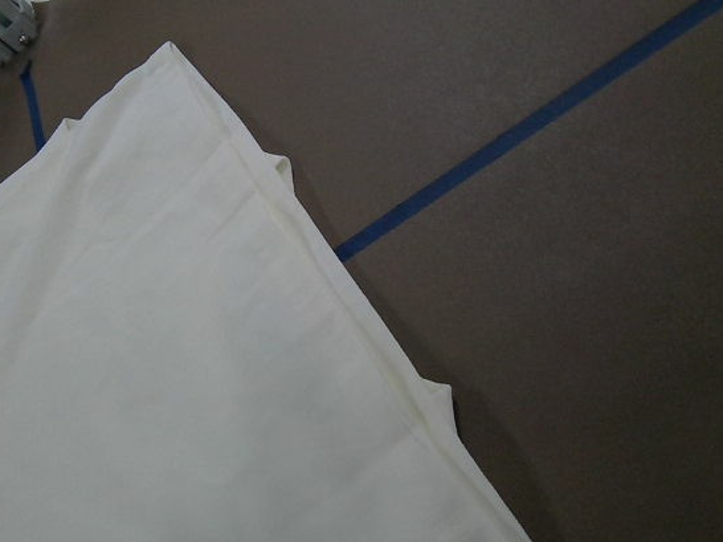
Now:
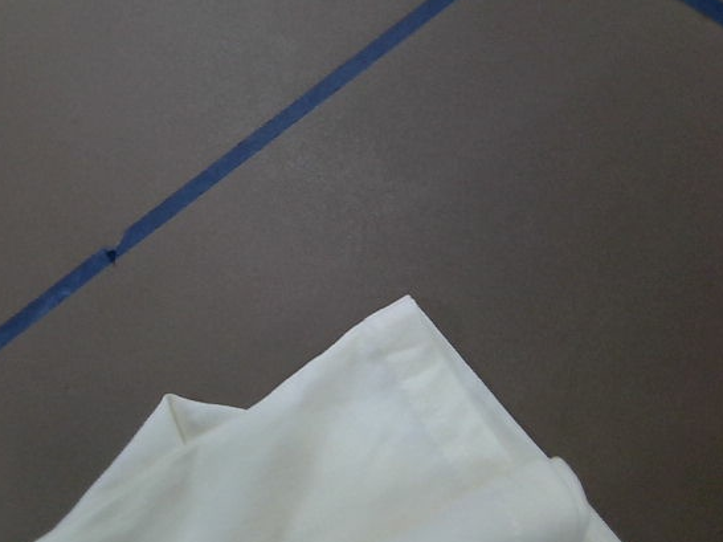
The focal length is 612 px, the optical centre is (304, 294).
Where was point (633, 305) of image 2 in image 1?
out of view
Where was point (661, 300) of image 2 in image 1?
out of view
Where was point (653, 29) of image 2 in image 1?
out of view
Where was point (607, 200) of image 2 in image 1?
out of view
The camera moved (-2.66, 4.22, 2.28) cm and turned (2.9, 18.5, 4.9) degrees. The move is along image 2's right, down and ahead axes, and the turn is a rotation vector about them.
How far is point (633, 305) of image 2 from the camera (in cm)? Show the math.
Same point in image 1: out of view, so can't triangulate
Depth by eye ≈ 21.9 cm
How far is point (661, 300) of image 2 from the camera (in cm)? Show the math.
Same point in image 1: out of view, so can't triangulate
Depth by eye ≈ 21.7 cm
